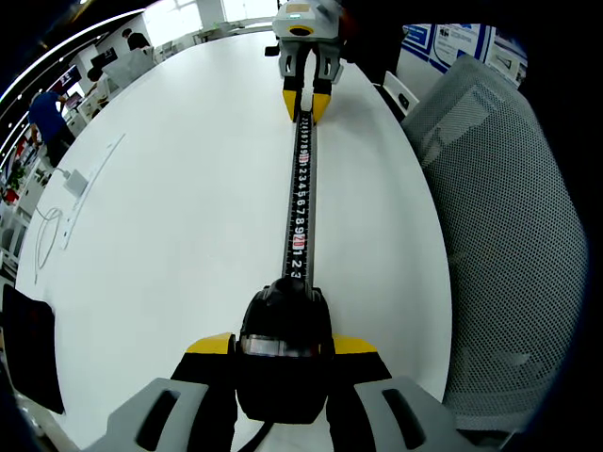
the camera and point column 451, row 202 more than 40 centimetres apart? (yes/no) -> No
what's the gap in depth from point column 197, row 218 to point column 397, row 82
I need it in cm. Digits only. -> 24.0
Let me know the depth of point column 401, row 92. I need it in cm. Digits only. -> 42.5
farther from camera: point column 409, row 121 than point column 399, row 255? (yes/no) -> Yes
